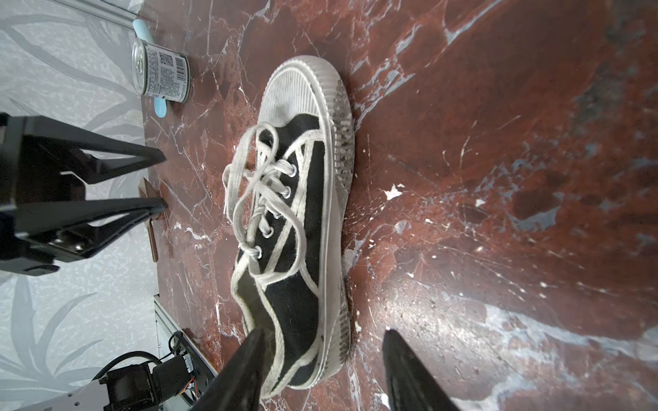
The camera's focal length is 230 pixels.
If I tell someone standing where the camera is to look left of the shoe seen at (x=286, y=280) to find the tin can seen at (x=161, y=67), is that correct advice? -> yes
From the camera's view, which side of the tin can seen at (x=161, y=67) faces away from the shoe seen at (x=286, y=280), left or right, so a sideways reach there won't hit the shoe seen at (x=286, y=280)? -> left
